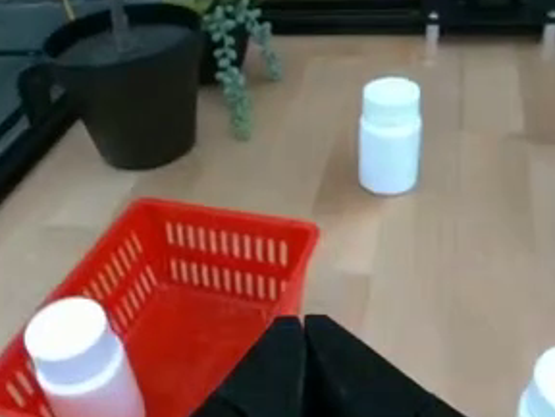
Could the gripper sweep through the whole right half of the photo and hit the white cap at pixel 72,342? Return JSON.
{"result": "no"}
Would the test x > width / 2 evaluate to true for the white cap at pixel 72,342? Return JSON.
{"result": "no"}
